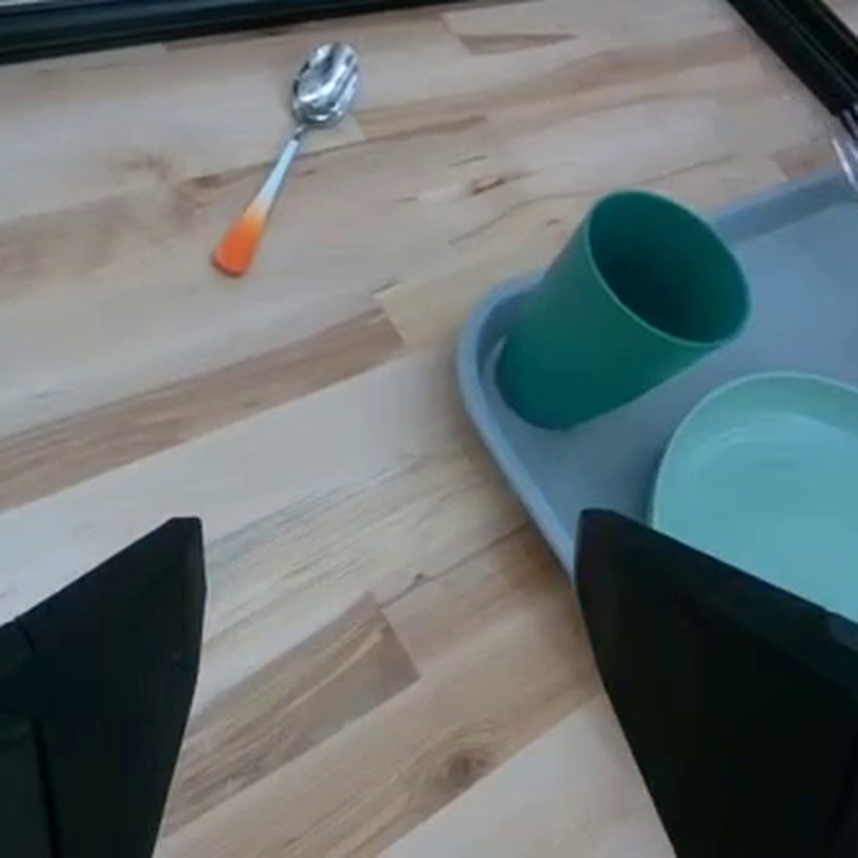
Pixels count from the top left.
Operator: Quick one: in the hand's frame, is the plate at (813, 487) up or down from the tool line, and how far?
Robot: down 134 mm
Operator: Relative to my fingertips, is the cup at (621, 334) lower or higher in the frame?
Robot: higher
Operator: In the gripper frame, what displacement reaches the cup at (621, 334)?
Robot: right 109 mm, down 28 mm, forward 216 mm
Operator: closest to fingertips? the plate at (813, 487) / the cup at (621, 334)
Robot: the cup
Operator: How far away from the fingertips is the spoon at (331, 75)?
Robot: 410 mm
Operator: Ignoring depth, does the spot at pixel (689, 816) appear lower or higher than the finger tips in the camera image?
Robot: lower
